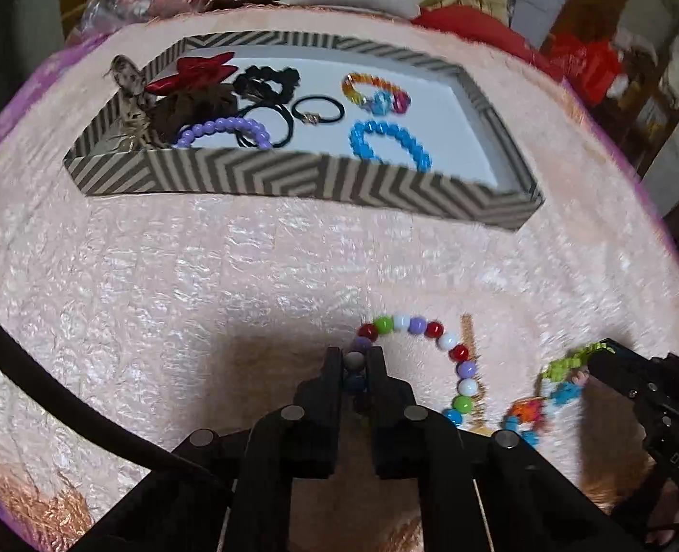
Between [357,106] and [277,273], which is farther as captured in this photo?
[357,106]

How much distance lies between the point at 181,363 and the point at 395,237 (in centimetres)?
13.3

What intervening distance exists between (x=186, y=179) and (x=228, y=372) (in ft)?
0.362

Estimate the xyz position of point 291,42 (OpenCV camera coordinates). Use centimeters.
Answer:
(-5.6, -25.4, 24.5)

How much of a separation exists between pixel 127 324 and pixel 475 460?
0.158 m

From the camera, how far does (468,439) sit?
0.220 feet

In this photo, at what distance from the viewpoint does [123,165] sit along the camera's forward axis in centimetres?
13.2

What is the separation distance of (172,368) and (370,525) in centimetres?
11.5

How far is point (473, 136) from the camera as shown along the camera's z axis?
23.7 cm

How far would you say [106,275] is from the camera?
0.130 meters

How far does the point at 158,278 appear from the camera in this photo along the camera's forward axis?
13.5 cm

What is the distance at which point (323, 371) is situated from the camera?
0.104 metres

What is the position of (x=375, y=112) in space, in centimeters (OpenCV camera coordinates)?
(2.9, -13.8, 22.2)

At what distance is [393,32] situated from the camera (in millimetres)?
388

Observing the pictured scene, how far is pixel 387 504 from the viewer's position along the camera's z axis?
0.332 feet

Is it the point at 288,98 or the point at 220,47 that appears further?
the point at 220,47

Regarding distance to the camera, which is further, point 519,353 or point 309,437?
point 519,353
